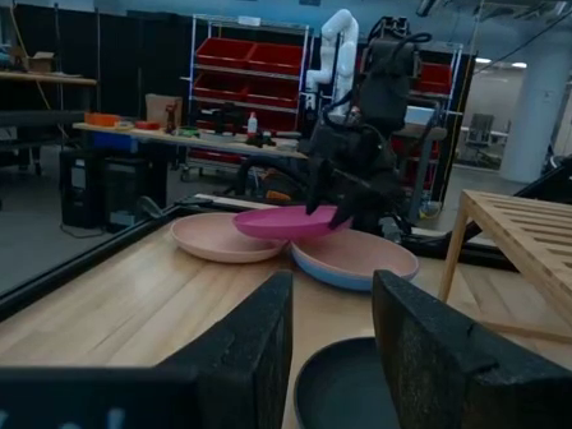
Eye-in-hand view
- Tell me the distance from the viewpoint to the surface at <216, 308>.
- about 19.2 in
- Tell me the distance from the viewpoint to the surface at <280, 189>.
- about 109.9 in
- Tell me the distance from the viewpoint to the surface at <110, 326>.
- about 17.0 in
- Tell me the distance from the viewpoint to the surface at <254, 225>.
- about 24.0 in
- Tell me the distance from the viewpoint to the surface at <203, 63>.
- about 155.7 in
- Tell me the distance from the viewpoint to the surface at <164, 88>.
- about 169.8 in
